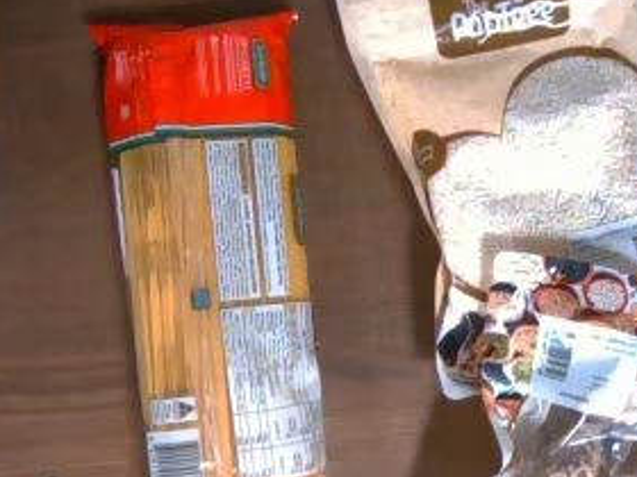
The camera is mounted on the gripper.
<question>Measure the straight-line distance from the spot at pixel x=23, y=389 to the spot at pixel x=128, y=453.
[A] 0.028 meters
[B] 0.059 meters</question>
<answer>B</answer>
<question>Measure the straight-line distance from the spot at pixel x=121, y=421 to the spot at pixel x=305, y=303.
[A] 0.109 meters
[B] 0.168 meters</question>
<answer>A</answer>
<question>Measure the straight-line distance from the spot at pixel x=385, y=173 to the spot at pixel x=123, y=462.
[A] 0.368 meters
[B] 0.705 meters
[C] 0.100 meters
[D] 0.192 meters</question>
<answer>D</answer>
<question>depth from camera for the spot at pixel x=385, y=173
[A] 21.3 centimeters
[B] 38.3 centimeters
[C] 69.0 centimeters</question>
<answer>B</answer>
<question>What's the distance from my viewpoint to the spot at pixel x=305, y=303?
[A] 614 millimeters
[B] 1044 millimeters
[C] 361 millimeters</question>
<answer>C</answer>
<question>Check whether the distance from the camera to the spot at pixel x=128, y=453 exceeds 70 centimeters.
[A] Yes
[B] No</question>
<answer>B</answer>
